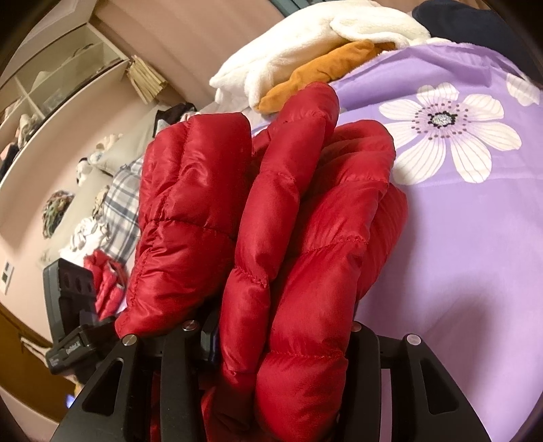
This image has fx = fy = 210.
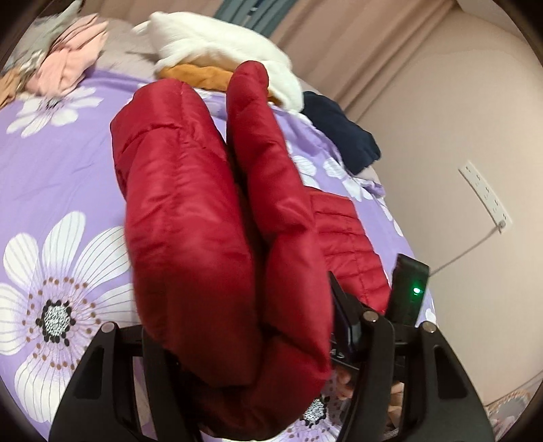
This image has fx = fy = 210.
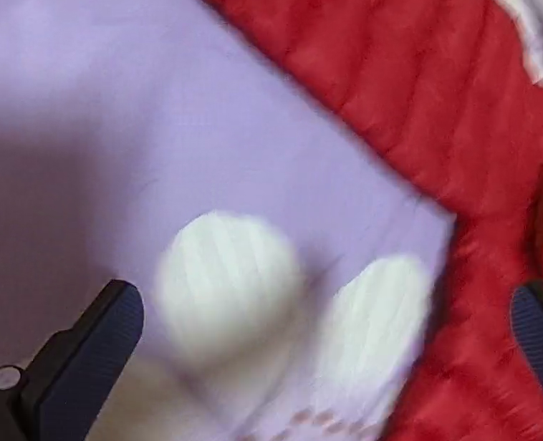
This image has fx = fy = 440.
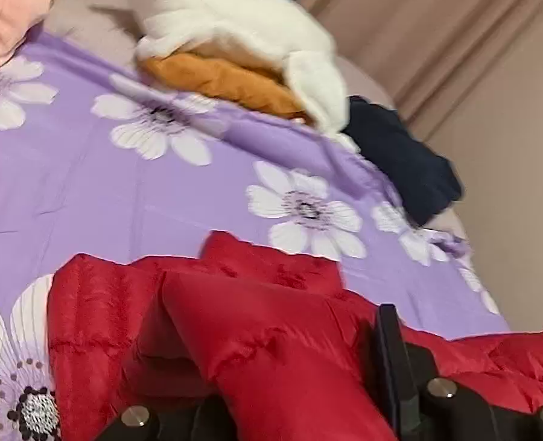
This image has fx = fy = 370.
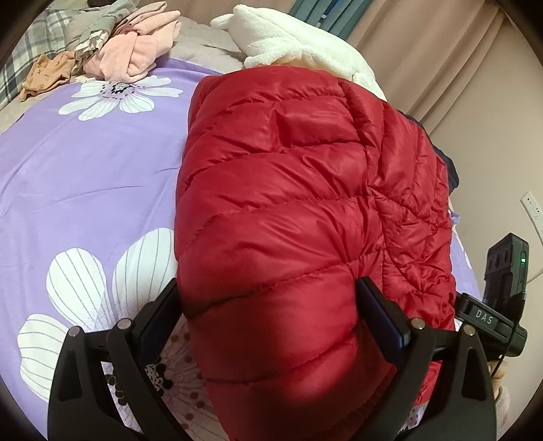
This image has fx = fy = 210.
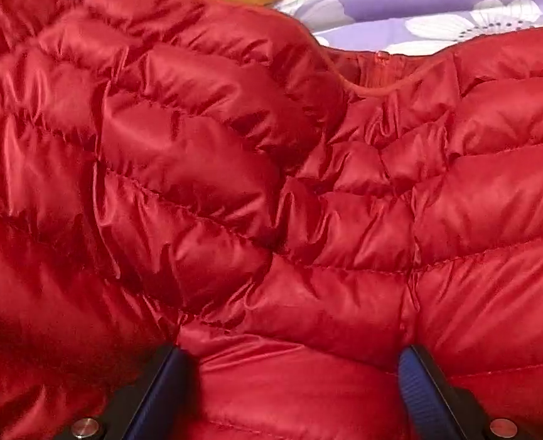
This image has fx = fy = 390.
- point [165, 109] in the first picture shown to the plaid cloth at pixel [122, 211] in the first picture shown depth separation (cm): 46.9
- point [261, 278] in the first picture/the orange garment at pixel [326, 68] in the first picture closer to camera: point [261, 278] in the first picture
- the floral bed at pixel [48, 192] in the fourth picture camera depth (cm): 36.5
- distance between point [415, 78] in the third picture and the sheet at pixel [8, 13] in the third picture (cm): 19.7
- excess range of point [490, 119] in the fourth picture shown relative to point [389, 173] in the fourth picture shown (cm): 58.4
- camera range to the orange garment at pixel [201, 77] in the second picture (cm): 38.2
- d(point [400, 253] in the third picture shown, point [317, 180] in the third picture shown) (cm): 5.8
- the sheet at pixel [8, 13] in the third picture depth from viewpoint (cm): 11.9
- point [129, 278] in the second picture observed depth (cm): 16.4
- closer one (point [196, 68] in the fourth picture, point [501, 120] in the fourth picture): point [196, 68] in the fourth picture
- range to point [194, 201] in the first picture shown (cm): 8.2
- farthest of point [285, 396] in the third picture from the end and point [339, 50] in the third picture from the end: point [339, 50] in the third picture from the end
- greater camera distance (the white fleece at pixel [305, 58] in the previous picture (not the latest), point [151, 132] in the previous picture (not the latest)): white fleece at pixel [305, 58] in the previous picture (not the latest)
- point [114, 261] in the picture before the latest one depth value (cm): 14.0
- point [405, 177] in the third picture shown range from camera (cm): 22.0
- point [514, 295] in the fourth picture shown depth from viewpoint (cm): 110.3
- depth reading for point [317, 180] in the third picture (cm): 19.1
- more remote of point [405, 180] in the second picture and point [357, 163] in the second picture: point [405, 180] in the second picture
